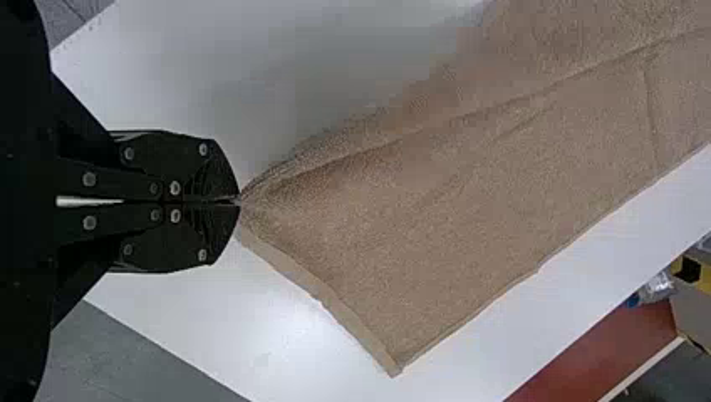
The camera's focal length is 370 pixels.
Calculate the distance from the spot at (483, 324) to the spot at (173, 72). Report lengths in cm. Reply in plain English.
The Euclidean distance from the spot at (483, 324) to the spot at (173, 72) measures 39.8 centimetres.
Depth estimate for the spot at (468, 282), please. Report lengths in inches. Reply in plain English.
The distance from the camera to the spot at (468, 282) is 15.1 inches.
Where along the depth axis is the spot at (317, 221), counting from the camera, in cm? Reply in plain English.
From the lens, the spot at (317, 221) is about 29.7 centimetres away.
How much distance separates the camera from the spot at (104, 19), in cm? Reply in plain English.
Measured from the camera, the spot at (104, 19) is 21.2 centimetres away.
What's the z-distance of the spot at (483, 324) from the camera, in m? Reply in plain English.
The spot at (483, 324) lies at roughly 0.424 metres from the camera.
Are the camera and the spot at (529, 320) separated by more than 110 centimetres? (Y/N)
N
